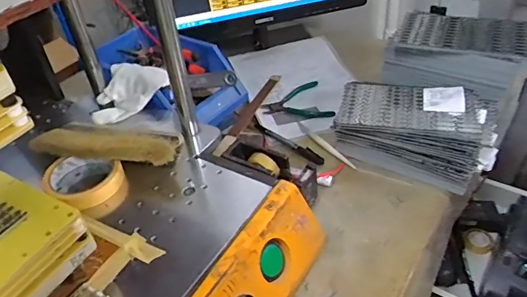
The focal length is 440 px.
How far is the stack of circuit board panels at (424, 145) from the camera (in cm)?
66.3
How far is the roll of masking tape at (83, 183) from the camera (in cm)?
56.0
